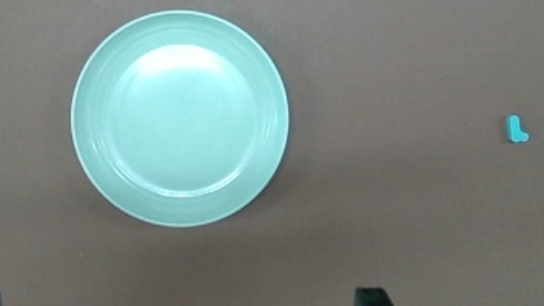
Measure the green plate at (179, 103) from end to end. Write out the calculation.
Actual size: about 19.7 cm
Edge pixels: (71, 118), (287, 118)
Size in the image = 287 - 71 = 216 px
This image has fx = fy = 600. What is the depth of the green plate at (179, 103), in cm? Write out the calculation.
Depth = focal length * actual size / size in the image = 600 * 19.7 / 216 = 54.7 cm
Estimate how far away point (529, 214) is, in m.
0.565
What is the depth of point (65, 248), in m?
0.572
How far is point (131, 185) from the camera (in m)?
0.560
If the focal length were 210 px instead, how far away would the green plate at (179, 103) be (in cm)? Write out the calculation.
Depth = focal length * actual size / size in the image = 210 * 19.7 / 216 = 19.2 cm
